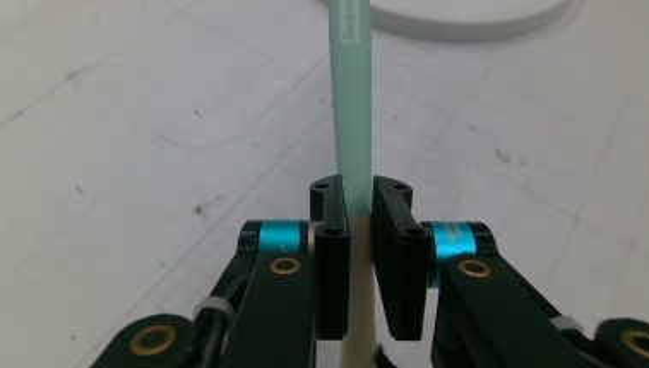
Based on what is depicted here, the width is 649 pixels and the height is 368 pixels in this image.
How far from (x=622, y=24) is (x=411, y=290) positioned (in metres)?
0.27

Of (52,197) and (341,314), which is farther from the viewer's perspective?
(52,197)

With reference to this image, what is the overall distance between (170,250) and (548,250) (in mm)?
161

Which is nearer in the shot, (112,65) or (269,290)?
(269,290)

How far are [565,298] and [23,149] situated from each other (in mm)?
254

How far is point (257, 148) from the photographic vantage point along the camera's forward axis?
183 mm

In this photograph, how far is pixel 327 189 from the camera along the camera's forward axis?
100 mm

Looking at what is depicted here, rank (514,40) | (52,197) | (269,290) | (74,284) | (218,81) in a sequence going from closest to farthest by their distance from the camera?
(269,290), (74,284), (52,197), (218,81), (514,40)

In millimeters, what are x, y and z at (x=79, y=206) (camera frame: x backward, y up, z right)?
(-163, -10, -109)

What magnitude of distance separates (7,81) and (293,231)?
8.52 inches

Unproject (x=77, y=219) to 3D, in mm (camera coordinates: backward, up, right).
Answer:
(-160, -16, -108)

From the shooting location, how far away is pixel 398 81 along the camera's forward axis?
0.21 meters

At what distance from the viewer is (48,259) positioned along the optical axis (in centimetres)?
15.0

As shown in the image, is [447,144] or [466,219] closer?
[466,219]

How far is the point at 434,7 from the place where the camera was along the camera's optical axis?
0.753ft

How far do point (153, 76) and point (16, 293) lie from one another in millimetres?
125

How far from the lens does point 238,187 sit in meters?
0.17

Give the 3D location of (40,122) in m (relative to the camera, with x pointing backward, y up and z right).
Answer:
(-0.188, 0.031, -0.145)

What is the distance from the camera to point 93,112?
0.632 ft

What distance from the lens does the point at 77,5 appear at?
24.0 cm

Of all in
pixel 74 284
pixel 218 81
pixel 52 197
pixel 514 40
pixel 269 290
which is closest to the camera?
pixel 269 290

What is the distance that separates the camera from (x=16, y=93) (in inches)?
7.81

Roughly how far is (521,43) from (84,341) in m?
0.27
